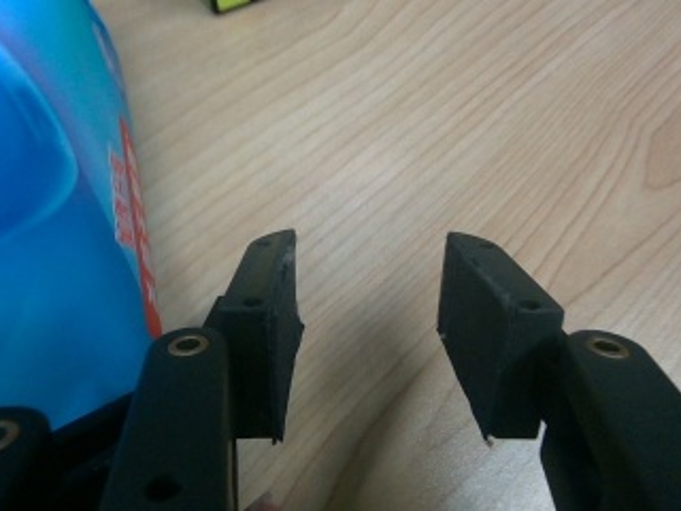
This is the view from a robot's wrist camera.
Please verify whether the lens is less than 6 cm from the pack at (5,245). Yes or no?

No.

The point at (656,218) is less than 7 cm from camera, true? Yes or no?

No.

Give the depth of the point at (456,452) relative to the camera. Use centimeters. Roughly is fine.

11

Which is the closer of the two, the point at (416,56) or the point at (96,363)?

point at (96,363)

What's the camera depth reading for the point at (145,318), in centimeters? Roughly is fine.

9

Compute the depth of the point at (484,363) in camera coordinates. Use centimeters. Roughly is fine.

8

Where along the depth axis is the point at (103,154), counting from the camera, in centimeters? Roughly is fine.

10

Give an estimate of the distance between the pack at (5,245) and the point at (103,154). Use centimeters. Roughly is fine.

3

